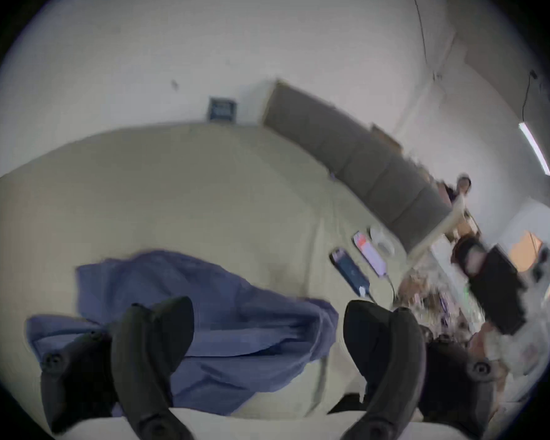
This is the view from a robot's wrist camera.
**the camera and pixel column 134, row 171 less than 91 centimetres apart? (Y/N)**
Y

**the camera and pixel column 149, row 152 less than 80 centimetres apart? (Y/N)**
Y

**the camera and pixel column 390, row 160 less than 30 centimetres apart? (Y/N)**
N

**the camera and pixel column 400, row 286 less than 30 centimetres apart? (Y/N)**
N

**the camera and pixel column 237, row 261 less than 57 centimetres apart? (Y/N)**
Y

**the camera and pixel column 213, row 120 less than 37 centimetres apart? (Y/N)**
N

